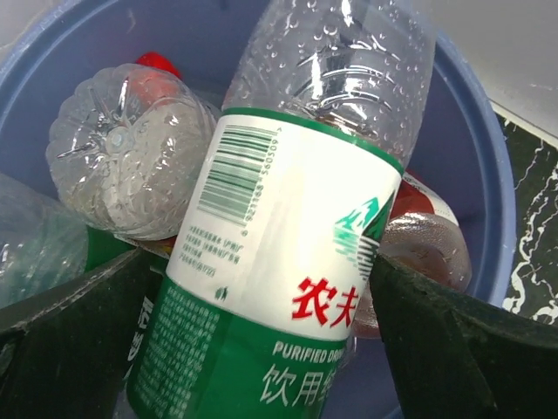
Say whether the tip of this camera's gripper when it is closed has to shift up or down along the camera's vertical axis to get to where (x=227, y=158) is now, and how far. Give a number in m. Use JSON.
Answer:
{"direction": "up", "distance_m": 0.035}

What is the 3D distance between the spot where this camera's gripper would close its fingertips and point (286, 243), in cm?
4.9

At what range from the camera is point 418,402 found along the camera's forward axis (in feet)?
0.339

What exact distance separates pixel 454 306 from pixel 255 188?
0.190 ft

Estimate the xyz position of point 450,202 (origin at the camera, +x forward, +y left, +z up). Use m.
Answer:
(0.190, -0.085, 0.004)

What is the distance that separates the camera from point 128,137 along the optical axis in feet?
0.411

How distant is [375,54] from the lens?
11.9cm

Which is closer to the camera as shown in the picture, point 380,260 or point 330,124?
point 330,124

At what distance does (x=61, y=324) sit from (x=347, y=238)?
0.076m

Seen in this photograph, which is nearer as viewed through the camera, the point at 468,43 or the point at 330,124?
the point at 330,124

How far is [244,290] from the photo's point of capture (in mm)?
100

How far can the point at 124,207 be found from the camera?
0.122 meters

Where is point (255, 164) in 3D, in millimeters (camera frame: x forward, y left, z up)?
(107, 7, 13)

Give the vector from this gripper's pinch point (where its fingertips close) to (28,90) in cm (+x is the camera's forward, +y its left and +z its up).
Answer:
(2.9, 11.4, 7.9)

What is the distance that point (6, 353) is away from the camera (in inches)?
2.63

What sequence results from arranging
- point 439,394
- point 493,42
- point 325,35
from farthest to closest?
point 493,42, point 325,35, point 439,394

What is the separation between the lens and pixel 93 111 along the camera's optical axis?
12.9 cm

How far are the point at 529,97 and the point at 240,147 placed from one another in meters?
0.481

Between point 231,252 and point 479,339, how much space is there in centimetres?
6.1

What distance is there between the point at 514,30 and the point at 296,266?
43.7cm

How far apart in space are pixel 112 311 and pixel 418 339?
0.295 feet

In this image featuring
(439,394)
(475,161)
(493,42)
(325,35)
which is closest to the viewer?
(439,394)

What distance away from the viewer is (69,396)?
8.9cm

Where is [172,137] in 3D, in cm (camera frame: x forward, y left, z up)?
(12.5, 3.6, 2.4)

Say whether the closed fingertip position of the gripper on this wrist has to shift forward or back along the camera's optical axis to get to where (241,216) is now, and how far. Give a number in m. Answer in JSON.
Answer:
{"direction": "back", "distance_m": 0.044}

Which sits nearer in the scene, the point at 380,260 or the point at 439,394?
the point at 439,394

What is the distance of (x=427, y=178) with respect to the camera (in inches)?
8.08
